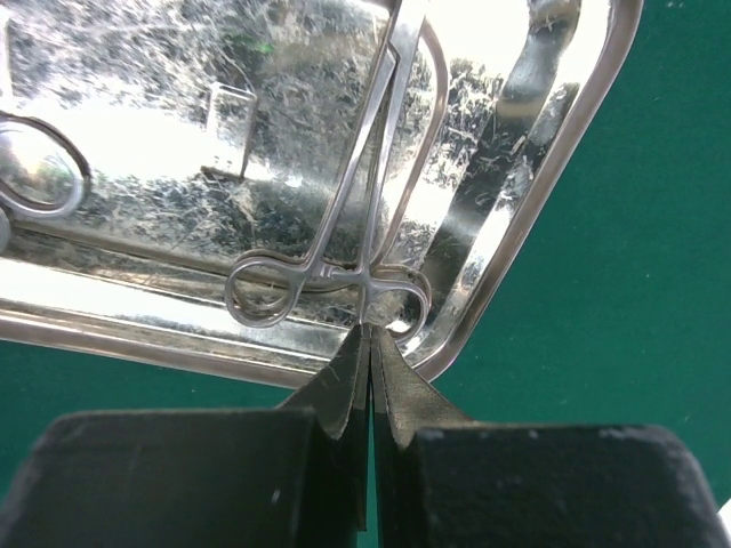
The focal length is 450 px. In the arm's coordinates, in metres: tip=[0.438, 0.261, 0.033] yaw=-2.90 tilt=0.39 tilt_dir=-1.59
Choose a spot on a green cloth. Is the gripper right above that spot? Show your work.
Green cloth: pixel (605, 325)
Spot straight below the gripper: (366, 311)
Offset right in the picture ≈ 0.097 m
Offset up in the picture ≈ -0.016 m
Picture right, in the arm's axes = (cos(yaw), sin(yaw)) = (cos(-2.90), sin(-2.90)) = (-0.971, -0.239)
Picture up, in the arm's axes = (-sin(yaw), cos(yaw)) = (0.239, -0.971)
Move = offset right · picture right + offset up · picture up = 0.097 · (-0.971, -0.239) + (-0.016) · (0.239, -0.971) = (-0.098, -0.008) m
Goal = tip + move = (0.438, 0.261) + (-0.098, -0.008) = (0.340, 0.253) m
Length of the move = √((-0.098)² + (-0.008)²) = 0.098 m
Lined up (within 0.02 m)? 0.098 ≥ 0.02, so no
